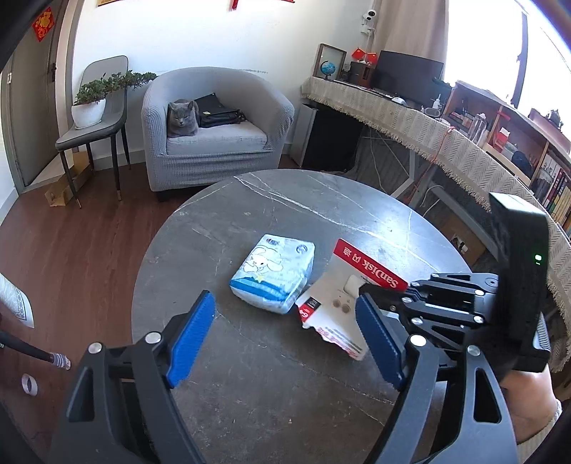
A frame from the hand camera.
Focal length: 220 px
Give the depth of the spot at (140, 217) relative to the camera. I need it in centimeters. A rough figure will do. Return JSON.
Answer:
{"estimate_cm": 92}
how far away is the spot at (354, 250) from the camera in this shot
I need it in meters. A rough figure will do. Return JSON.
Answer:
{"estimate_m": 0.18}
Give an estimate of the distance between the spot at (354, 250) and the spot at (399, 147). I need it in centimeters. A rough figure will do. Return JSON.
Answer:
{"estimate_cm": 146}
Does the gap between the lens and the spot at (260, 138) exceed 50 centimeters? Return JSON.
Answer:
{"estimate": true}
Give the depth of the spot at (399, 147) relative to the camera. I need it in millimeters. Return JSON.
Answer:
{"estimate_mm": 1275}
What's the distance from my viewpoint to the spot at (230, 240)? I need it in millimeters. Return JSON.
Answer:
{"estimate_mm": 236}
